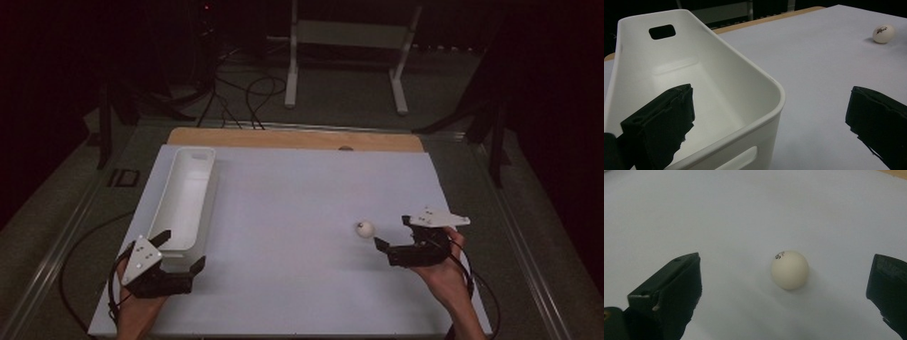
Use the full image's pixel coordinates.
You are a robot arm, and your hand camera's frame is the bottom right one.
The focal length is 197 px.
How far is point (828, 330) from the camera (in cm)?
19.0
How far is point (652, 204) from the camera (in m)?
0.300
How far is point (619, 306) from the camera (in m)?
0.206
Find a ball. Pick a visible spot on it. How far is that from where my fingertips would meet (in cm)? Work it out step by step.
Where the fingertips would meet: pixel (779, 263), depth ≈ 11.2 cm
Ball: pixel (789, 270), depth ≈ 18.8 cm
Forward = object depth − fingertip depth = 18.8 − 11.2 = 7.6 cm
Right of the fingertips ≈ 1.6 cm
Down from the fingertips ≈ 1.1 cm
Straight-line distance = √(forward² + right² + down²) = √(7.6² + 1.6² + 1.1²) = 7.8 cm
